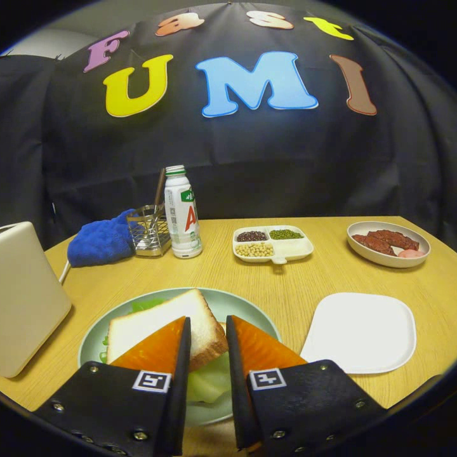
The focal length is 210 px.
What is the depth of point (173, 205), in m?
0.38
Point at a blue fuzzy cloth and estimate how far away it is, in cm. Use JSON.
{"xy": [101, 240], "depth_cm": 41.5}
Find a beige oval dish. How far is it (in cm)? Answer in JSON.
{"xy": [388, 244], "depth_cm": 31.0}
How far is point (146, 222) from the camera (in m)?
0.42
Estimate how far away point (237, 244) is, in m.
0.42
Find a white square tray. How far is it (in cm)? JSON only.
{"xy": [359, 334], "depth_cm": 16.0}
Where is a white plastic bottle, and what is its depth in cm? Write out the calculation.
Pixel: (183, 213)
Opposite edges: (166, 214), (196, 210)
Size in the image = √((196 - 166)² + (214 - 210)²) = 30 px
Actual size ≈ 5.9 cm
Depth = focal length × actual size / size in the image = 210 × 5.9 / 30 = 41.3 cm
